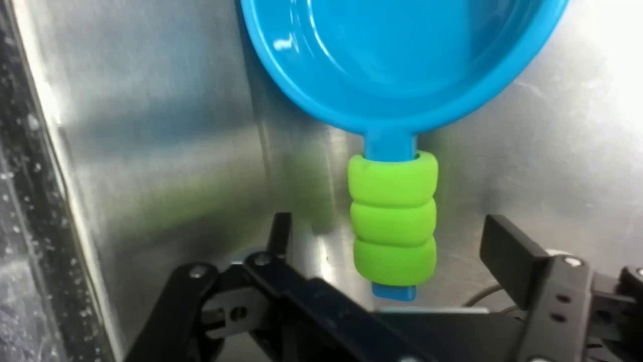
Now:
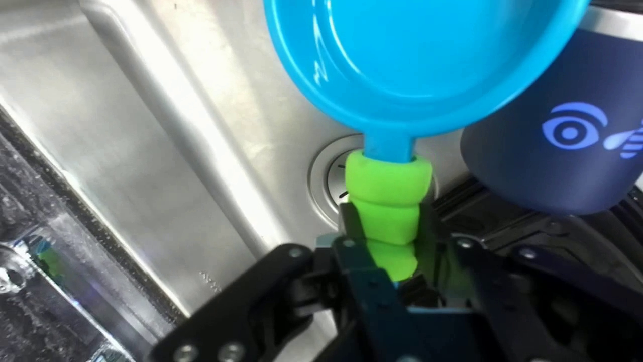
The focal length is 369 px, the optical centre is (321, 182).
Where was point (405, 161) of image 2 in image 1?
moved
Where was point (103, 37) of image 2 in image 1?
out of view
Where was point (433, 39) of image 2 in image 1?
out of view
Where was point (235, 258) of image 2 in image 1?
out of view
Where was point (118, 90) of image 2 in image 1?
[217, 76]
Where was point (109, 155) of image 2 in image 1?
[157, 181]
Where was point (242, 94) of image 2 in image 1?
hidden
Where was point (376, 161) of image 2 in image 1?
moved
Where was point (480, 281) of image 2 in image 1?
on the gripper
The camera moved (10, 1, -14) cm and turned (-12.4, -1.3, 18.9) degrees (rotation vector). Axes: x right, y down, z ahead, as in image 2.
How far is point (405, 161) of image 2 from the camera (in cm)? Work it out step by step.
In image 1: it moved, so can't triangulate
Estimated depth ~ 15.4 cm
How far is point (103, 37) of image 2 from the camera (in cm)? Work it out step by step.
In image 1: out of view, so can't triangulate
Estimated depth ~ 28.5 cm
